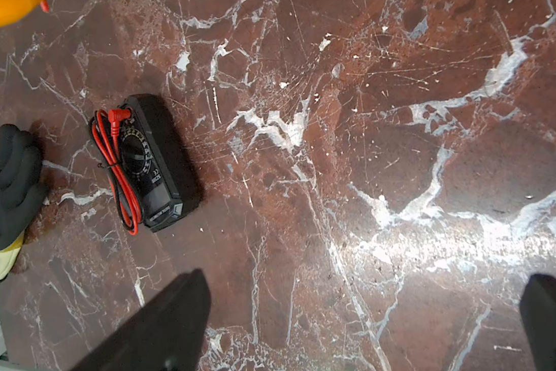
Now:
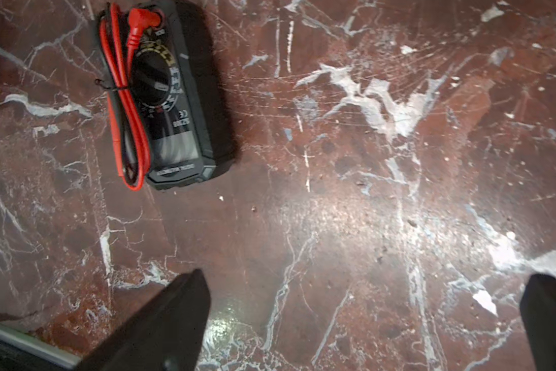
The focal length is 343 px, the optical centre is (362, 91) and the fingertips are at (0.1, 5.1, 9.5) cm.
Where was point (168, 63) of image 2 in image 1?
[141, 140]
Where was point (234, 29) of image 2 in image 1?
[182, 104]
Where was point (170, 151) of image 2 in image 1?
[154, 201]
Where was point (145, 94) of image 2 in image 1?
[133, 166]
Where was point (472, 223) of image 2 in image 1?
[356, 197]
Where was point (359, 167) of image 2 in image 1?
[277, 178]
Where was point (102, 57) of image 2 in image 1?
[96, 148]
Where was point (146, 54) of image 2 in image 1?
[128, 138]
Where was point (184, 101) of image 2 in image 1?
[154, 163]
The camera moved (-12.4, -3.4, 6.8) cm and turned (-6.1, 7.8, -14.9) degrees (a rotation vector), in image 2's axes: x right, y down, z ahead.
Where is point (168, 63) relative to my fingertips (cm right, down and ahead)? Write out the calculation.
Match in image 1: (141, 140)
Lens distortion: small
Without the rotation = (141, 140) rotated by (6.1, -7.8, 14.9) degrees = (68, 36)
Parallax in x = 68 - 168 = -100 px
Pixels from centre = 68 - 362 = -294 px
Depth = (focal length * move right - pixels from centre * move ahead) / parallax = (343 * (-12.4) - (-294) * 6.8) / (-100) = (-4253.2 - (-1999.2)) / (-100) = -2254 / (-100) = 22.5 cm
Right of the camera = (x - centre x) * depth / focal length = (168 - 362) * 22.5 / 343 = -12.7 cm
Down from the camera = (y - centre y) * depth / focal length = (63 - 91) * 22.5 / 343 = -1.8 cm
Offset = (right, down, depth) - fingertips = (-12.7, -1.8, 22.5) - (0.1, 5.1, 9.5) = (-12.8, -6.9, 13.0) cm
Would closing now pinch that exact spot? no
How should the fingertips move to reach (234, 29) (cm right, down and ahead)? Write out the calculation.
Match in image 1: (182, 104)
Lens distortion: small
Without the rotation = (182, 104) rotated by (6.1, -7.8, 14.9) degrees = (124, 10)
Parallax in x = 124 - 234 = -110 px
Pixels from centre = 124 - 362 = -238 px
Depth = (focal length * move right - pixels from centre * move ahead) / parallax = (343 * (-12.4) - (-238) * 6.8) / (-110) = (-4253.2 - (-1618.4)) / (-110) = -2634.8 / (-110) = 24.0 cm
Right of the camera ~ -8.9 cm
Down from the camera ~ -4.0 cm
Offset = (right, down, depth) - fingertips = (-8.9, -4.0, 24.0) - (0.1, 5.1, 9.5) = (-9.0, -9.1, 14.5) cm
Would closing now pinch that exact spot? no
